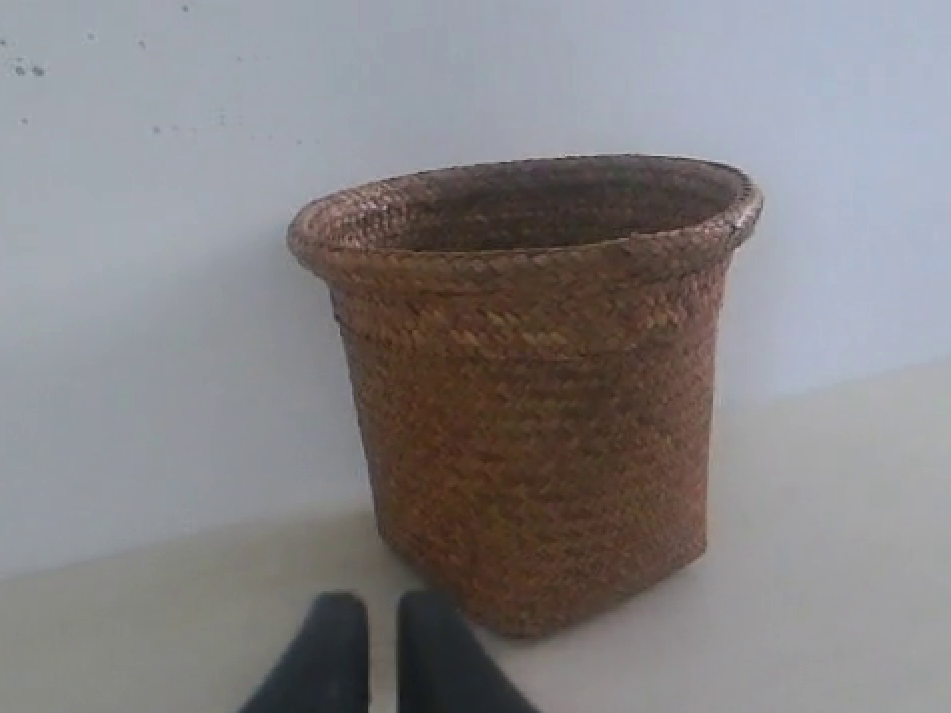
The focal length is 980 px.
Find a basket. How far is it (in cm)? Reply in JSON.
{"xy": [530, 440], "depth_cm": 48.1}
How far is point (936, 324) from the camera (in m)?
0.848
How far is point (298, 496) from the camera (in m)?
0.701
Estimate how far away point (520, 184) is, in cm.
66.4
